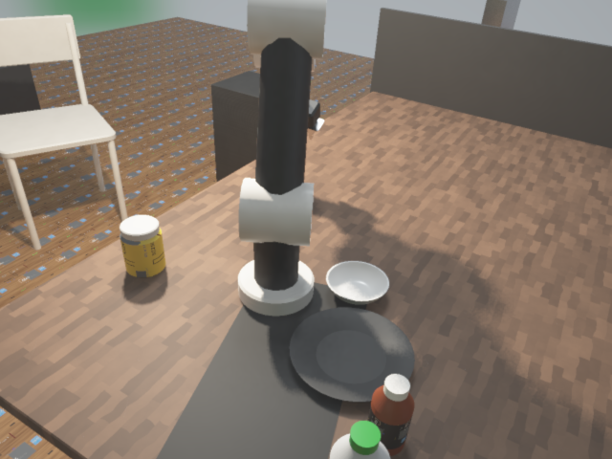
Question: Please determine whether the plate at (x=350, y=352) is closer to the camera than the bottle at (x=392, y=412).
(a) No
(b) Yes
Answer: a

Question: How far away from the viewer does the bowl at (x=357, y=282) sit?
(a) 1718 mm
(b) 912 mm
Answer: b

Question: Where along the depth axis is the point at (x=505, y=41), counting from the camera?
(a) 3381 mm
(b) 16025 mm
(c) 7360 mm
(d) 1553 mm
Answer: d

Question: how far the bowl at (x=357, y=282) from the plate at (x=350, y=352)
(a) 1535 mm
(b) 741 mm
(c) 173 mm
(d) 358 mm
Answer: c

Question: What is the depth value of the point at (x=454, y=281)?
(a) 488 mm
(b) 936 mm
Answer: b

